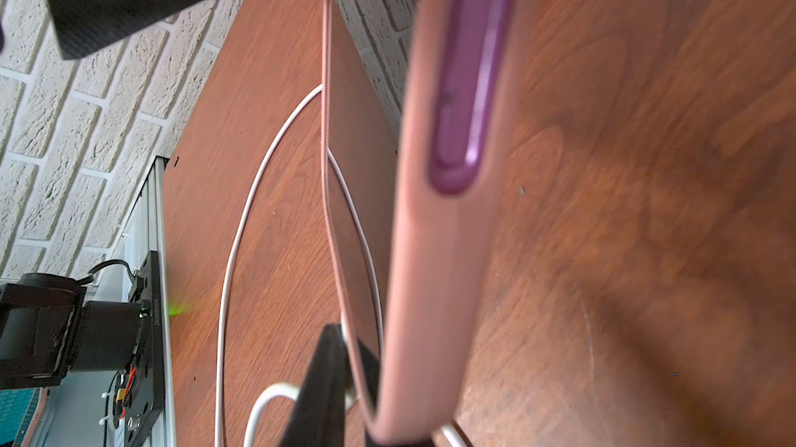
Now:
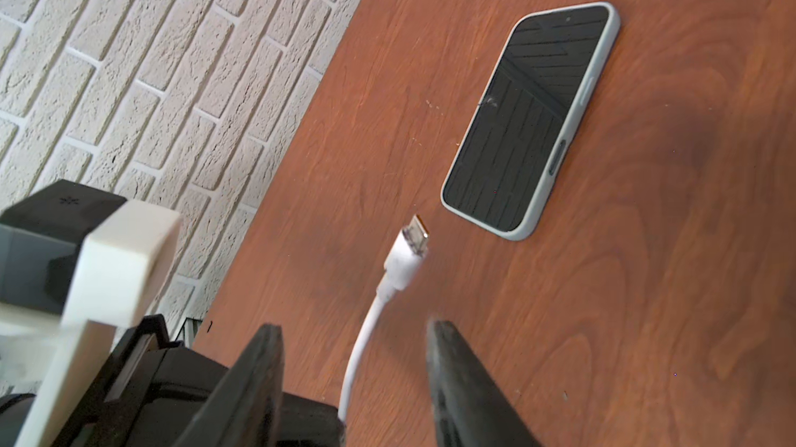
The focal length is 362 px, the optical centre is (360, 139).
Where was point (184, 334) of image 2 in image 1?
[157, 170]
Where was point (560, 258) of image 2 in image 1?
[546, 45]
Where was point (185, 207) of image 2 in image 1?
[142, 40]
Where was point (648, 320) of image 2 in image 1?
[644, 101]
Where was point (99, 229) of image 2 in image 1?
moved
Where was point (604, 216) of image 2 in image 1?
out of view
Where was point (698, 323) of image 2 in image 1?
[712, 97]
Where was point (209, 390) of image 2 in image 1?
moved
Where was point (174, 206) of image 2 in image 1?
[128, 38]
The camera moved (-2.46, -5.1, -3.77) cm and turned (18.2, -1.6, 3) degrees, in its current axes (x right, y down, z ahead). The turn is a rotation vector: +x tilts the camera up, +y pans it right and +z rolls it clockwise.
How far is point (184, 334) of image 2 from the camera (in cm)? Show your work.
Same point in image 1: (157, 170)
Lens distortion: small, but non-square pixels can throw off triangulation
Estimated depth ≈ 63.5 cm
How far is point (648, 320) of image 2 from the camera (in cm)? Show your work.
Same point in image 1: (644, 101)
Lens distortion: small, but non-square pixels can throw off triangulation
Estimated depth ≈ 15.4 cm
